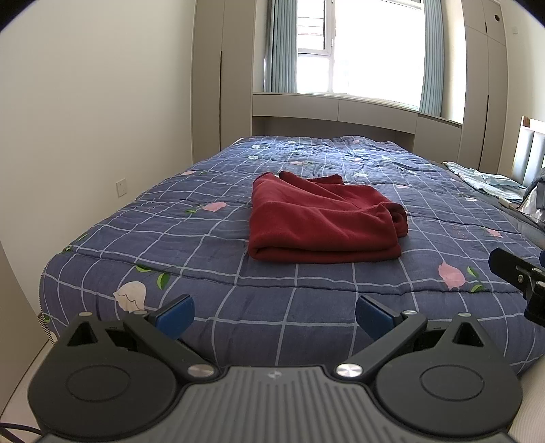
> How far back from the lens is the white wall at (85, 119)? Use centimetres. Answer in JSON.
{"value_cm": 88.6}
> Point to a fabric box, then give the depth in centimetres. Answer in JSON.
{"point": null, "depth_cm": null}
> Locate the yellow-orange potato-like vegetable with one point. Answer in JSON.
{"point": null}
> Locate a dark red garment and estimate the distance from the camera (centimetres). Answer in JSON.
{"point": [320, 218], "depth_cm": 32.2}
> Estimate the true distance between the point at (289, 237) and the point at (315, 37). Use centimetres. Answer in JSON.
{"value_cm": 270.7}
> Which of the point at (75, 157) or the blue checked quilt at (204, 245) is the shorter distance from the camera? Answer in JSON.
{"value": "blue checked quilt at (204, 245)"}
